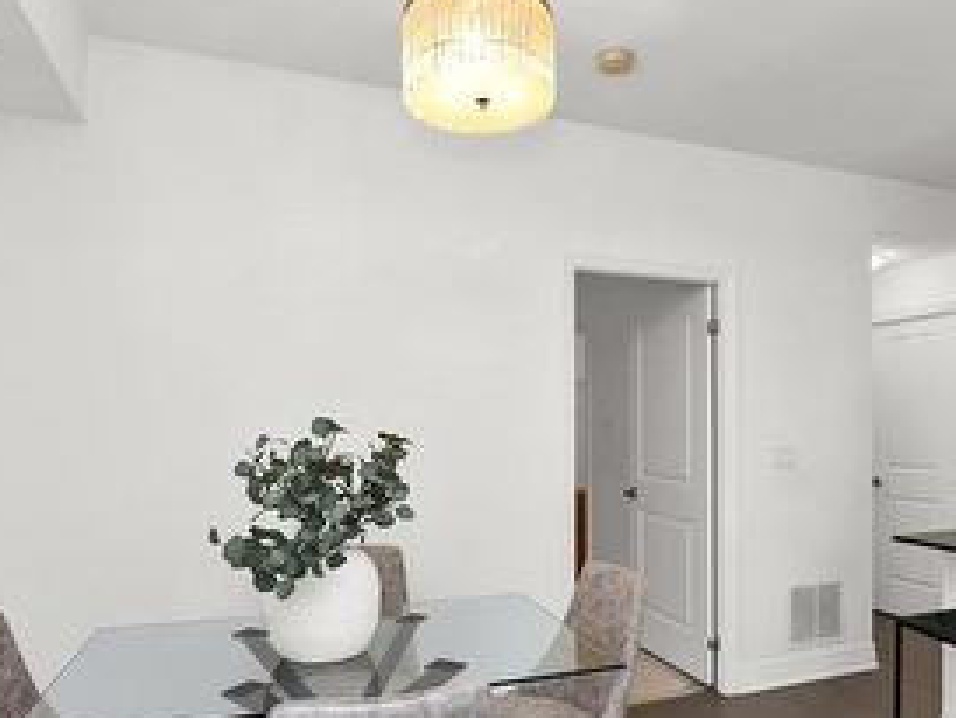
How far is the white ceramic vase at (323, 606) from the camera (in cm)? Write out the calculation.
Endpoints: (264, 606), (382, 606)
Actual size: about 28.0 cm
Size in pixels = 382 - 264 = 118 px
Focal length: about 760 px
Distance from the camera = focal length * actual size / size in pixels = 760 * 28.0 / 118 = 180.3 cm
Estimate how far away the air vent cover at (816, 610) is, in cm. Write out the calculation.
Endpoints: (816, 583), (816, 644)
Actual size: about 31.4 cm
Size in pixels = 644 - 583 = 61 px
Distance from the camera = focal length * actual size / size in pixels = 760 * 31.4 / 61 = 391.2 cm
